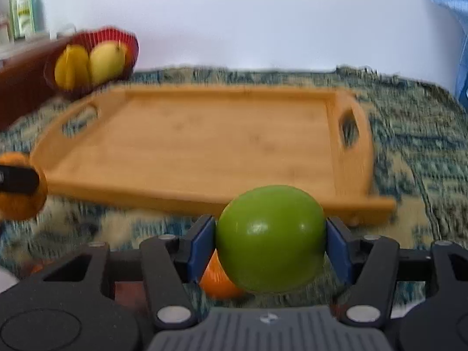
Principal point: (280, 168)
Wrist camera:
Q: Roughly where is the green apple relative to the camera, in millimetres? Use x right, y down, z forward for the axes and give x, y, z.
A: (0, 34, 118)
